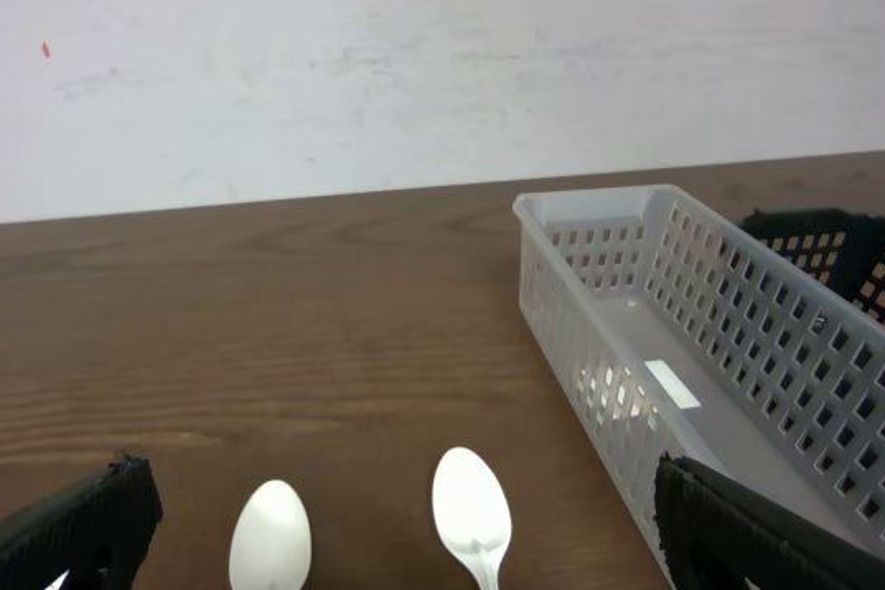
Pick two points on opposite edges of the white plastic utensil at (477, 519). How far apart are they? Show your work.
Actual size ≈ 3.6 cm
Opposite edges: (437, 530), (507, 512)
Apparent size = √((507 − 437)² + (530 − 512)²) = 72 px
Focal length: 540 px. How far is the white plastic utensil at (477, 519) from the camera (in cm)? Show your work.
Distance = focal length × actual size / apparent size = 540 × 3.6 / 72 = 27.0 cm
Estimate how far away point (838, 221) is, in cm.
36.5
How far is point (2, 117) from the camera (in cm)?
50.3
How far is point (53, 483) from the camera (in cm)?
29.1
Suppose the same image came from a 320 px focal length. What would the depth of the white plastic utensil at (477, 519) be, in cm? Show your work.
Distance = focal length × actual size / apparent size = 320 × 3.6 / 72 = 16.0 cm
